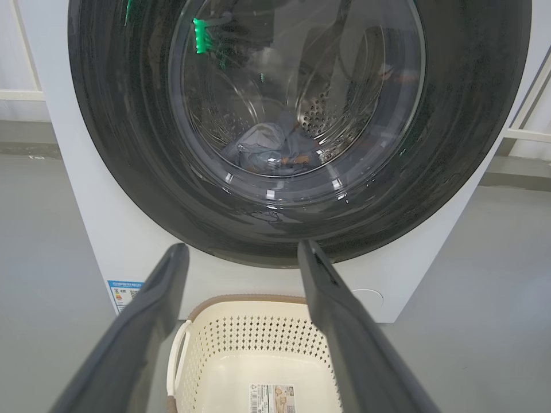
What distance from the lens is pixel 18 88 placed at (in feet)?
2.676

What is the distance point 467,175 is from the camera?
1.175 feet

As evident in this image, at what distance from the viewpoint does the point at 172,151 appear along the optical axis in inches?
13.05

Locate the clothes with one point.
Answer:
(269, 151)

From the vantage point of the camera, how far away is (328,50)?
31.3cm

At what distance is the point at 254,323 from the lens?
49.6 centimetres

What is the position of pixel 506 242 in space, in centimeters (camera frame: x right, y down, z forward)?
(72.6, 11.3, 92.4)

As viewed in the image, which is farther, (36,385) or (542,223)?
(542,223)

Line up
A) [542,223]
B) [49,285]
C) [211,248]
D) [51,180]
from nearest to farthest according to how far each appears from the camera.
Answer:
1. [211,248]
2. [49,285]
3. [51,180]
4. [542,223]

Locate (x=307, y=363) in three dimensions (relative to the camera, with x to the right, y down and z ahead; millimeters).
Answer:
(58, 286, 519)

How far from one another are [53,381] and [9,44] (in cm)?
95.8

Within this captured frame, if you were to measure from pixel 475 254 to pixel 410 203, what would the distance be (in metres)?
0.642

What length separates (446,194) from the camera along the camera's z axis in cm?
37.2

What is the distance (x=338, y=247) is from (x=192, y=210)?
0.206 m

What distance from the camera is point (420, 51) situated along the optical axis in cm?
29.6

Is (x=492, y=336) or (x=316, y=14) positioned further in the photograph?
(x=492, y=336)

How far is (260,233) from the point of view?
39.1 cm

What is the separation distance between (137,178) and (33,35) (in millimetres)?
180
